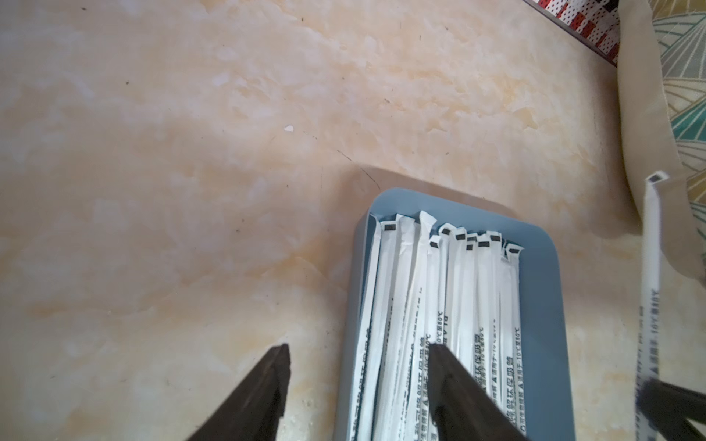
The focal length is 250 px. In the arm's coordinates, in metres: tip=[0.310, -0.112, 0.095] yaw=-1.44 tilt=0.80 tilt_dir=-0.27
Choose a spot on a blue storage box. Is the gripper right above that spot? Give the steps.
Blue storage box: pixel (545, 355)
Spot straight below the gripper: (310, 327)
Gap right in the picture ≈ 0.208 m
Gap up in the picture ≈ -0.030 m
Picture right, in the arm's axes = (cos(yaw), sin(yaw)) = (cos(-1.44), sin(-1.44)) = (0.130, -0.991)
Picture up, in the arm's axes = (-sin(yaw), cos(yaw)) = (0.991, 0.130)
Move = gap right × picture right + gap up × picture up = 0.208 × (0.130, -0.991) + (-0.030) × (0.991, 0.130) = (-0.003, -0.210) m
New position = tip + move = (0.310, -0.112) + (-0.003, -0.210) = (0.307, -0.322) m
Distance to move = √((-0.003)² + (-0.210)²) = 0.210 m
Lined up (within 0.02 m)? 0.210 ≥ 0.02, so no
